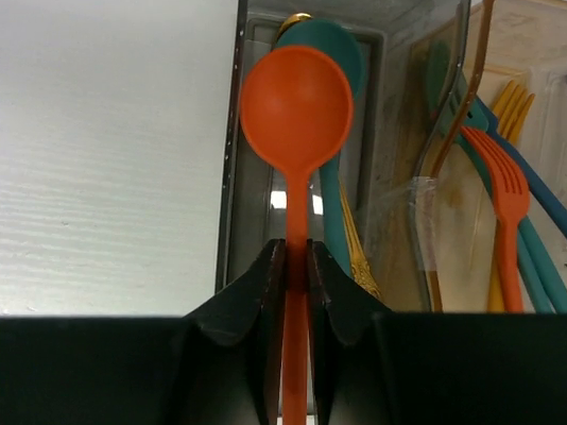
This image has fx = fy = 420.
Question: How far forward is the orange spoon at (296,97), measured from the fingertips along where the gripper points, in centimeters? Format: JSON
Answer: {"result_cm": 2.9}

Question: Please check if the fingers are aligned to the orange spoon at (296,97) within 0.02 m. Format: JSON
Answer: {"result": false}

